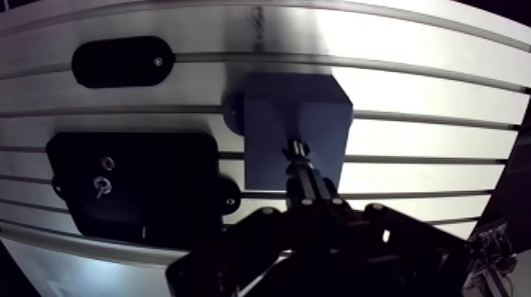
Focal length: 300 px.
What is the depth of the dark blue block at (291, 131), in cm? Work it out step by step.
Physical size ≈ 7.2 cm
Endpoints: (244, 131), (348, 131)
Size in the image = 348 - 244 = 104 px
Distance = focal length × physical size / size in the image = 300 × 7.2 / 104 = 20.8 cm
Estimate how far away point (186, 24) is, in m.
0.236
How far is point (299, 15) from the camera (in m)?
0.230
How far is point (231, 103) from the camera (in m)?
0.263
